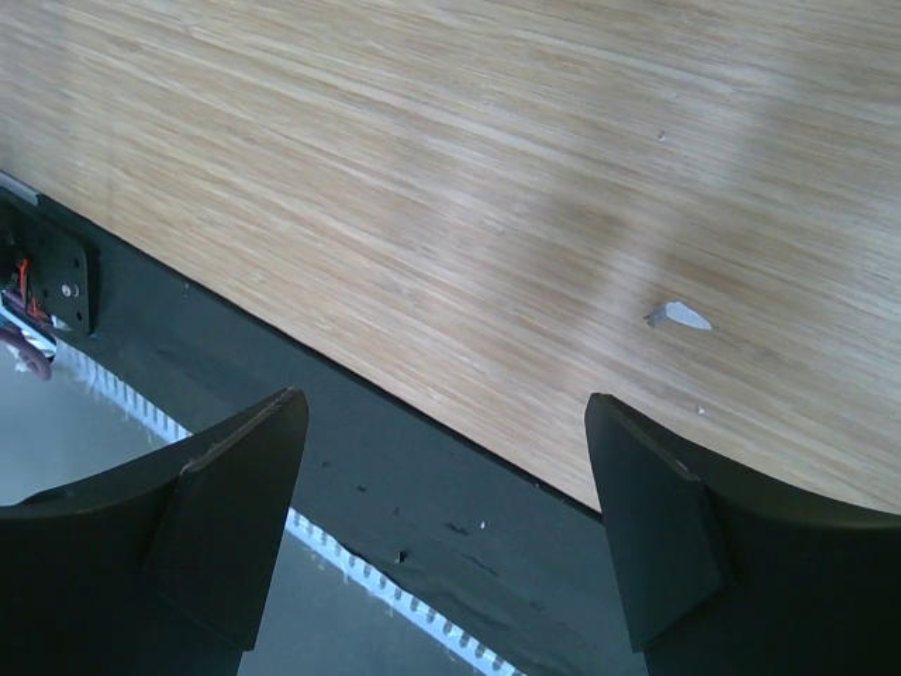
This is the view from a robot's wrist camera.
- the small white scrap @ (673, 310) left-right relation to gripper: right
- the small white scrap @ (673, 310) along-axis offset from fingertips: 0.05 m
